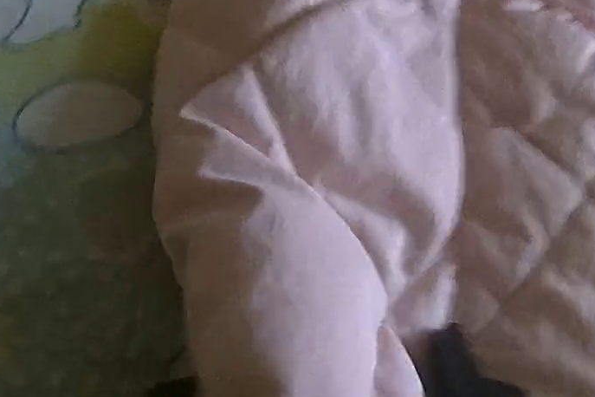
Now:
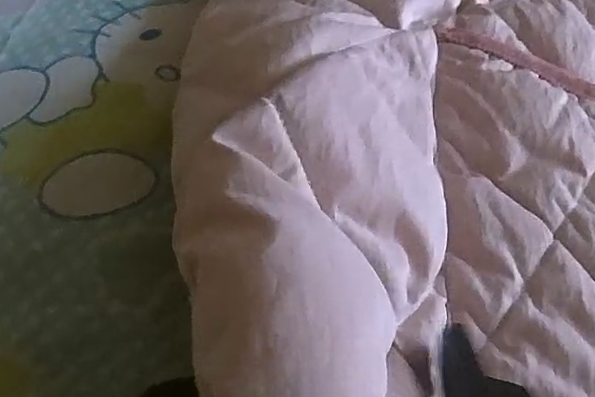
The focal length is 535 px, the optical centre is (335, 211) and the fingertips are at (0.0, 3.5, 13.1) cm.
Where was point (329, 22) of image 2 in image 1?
out of view
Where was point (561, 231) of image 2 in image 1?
[591, 186]
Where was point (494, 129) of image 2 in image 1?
[520, 74]
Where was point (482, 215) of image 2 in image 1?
[502, 171]
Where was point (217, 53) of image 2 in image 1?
out of view
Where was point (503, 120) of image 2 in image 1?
[531, 63]
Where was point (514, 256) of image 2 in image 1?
[536, 216]
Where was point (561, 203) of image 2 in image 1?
[591, 156]
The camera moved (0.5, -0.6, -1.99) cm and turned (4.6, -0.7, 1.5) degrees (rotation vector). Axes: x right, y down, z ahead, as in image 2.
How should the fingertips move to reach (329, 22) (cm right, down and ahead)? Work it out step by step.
Same point in image 1: out of view, so can't triangulate
Depth ≈ 15.9 cm
Right of the camera ≈ -0.2 cm
Down from the camera ≈ -5.8 cm
From the fingertips = (right, down, depth) - fingertips = (-0.2, -5.8, 15.9) - (0.0, 3.5, 13.1) = (-0.2, -9.3, 2.8) cm
Between the fingers? no
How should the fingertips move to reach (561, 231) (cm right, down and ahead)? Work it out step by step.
Same point in image 1: (591, 186)
Lens distortion: too large to triangulate
Depth ≈ 15.5 cm
Right of the camera ≈ 7.0 cm
Down from the camera ≈ 0.6 cm
From the fingertips = (right, down, depth) - fingertips = (7.0, 0.6, 15.5) - (0.0, 3.5, 13.1) = (7.0, -2.9, 2.4) cm
Between the fingers? no
